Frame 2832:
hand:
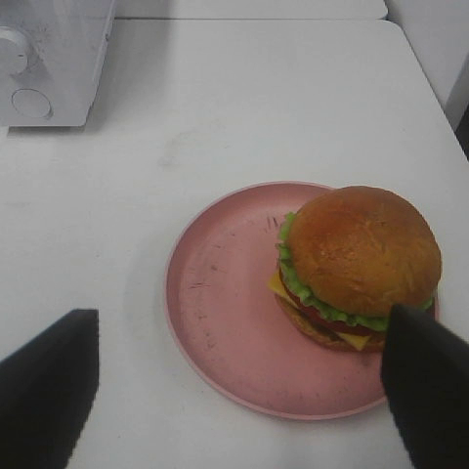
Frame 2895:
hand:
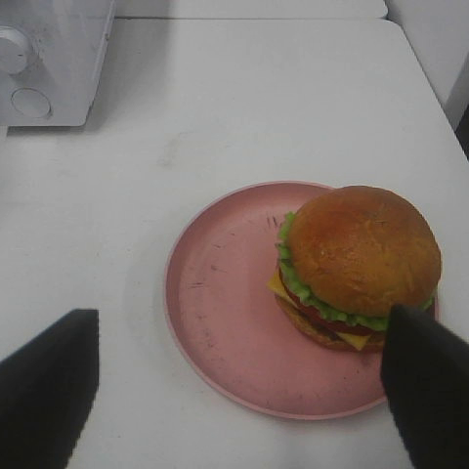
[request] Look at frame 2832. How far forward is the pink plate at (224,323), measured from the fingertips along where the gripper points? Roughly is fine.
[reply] Close to 216 mm.
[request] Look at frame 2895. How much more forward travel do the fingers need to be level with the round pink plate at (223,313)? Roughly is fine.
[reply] About 223 mm.
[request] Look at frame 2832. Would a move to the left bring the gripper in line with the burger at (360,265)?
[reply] no
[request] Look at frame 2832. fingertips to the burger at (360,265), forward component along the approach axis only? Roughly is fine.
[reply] About 165 mm.
